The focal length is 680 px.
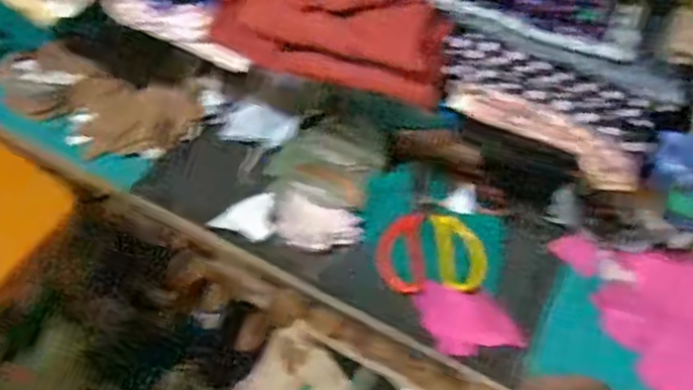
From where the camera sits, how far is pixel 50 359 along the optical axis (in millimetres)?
1294

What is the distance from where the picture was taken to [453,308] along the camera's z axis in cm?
81.3

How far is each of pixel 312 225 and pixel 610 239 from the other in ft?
1.342

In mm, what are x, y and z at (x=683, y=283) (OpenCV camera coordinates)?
(429, 113, 875)

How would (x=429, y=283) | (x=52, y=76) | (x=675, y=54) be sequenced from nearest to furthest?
(x=675, y=54) → (x=429, y=283) → (x=52, y=76)

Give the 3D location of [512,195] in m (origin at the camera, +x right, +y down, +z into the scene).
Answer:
(0.225, 0.000, 0.922)

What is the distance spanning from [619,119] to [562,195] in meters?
0.346

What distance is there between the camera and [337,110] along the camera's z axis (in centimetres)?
91.4

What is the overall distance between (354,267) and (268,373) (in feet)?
2.217

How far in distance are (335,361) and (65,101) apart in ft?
2.422

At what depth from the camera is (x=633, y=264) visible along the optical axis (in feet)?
2.953

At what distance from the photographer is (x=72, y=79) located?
1005 millimetres

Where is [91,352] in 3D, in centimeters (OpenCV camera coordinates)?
(-48.8, 30.0, 132.1)

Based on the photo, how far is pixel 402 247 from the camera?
85.8cm

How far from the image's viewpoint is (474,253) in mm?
854

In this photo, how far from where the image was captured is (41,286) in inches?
50.35

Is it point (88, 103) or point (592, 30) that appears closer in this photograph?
point (592, 30)

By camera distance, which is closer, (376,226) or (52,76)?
(376,226)

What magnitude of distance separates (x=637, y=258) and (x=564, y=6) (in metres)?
0.438

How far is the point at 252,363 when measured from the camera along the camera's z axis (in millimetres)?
1434

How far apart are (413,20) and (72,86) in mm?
606

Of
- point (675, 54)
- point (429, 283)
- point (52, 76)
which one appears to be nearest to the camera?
point (675, 54)

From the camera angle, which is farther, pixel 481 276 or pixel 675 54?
pixel 481 276
